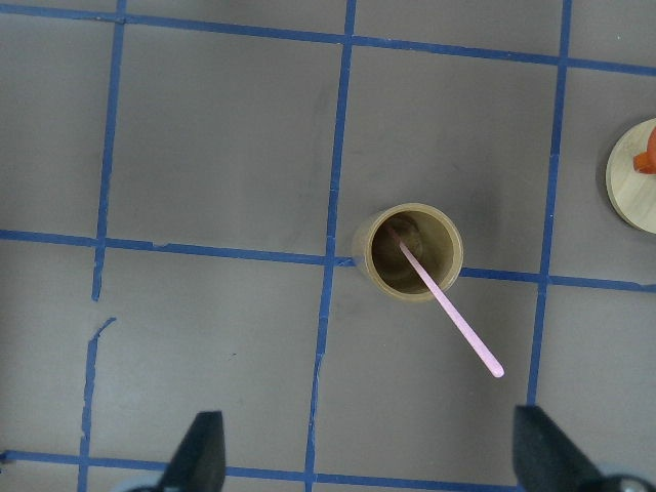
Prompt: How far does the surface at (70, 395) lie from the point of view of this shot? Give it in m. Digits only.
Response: 0.512

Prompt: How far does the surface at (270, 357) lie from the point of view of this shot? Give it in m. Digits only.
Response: 0.517

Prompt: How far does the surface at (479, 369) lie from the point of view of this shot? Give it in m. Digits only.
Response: 0.526

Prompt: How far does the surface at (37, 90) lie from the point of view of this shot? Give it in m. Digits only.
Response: 0.500

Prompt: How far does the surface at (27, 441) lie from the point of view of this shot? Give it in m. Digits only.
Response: 0.512

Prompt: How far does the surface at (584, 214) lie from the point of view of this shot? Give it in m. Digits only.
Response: 0.524

